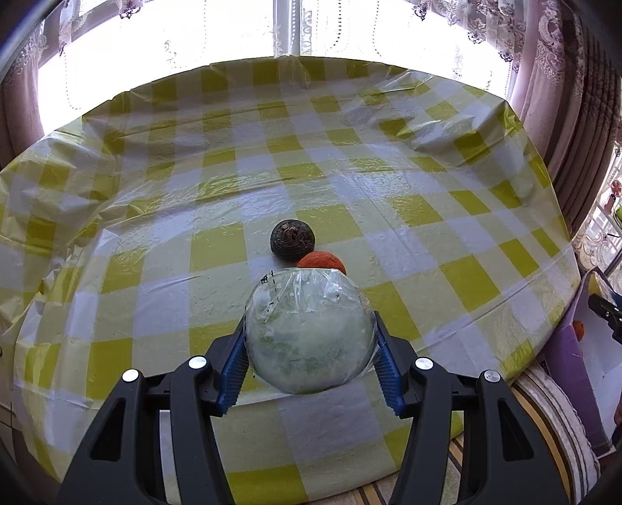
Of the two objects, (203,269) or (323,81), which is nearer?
(203,269)

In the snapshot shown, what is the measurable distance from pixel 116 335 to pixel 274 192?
0.233m

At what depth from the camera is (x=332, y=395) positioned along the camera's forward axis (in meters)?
0.137

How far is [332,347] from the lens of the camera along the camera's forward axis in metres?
0.087

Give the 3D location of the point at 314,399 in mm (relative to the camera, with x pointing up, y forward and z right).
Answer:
(-90, 135, 1)

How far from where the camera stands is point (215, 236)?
0.751 feet

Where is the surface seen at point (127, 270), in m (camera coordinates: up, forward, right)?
(-0.013, 0.196, -0.194)

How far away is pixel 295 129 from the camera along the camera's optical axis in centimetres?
40.3

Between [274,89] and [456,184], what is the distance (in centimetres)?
41.1

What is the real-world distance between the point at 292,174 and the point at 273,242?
148 millimetres

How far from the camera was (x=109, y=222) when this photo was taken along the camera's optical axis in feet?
0.797

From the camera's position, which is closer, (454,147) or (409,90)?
(454,147)

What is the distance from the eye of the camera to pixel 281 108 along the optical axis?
41.7 cm

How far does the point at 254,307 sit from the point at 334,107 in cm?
47.8

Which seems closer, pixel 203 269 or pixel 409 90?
pixel 203 269

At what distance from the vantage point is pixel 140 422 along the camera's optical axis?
0.137 ft

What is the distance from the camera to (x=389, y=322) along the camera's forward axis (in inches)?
6.75

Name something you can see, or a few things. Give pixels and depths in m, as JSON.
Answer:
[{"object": "orange fruit", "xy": [322, 261], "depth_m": 0.166}, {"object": "dark round fruit", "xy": [292, 240], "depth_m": 0.198}, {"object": "checked worktop", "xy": [194, 194], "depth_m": 0.281}]
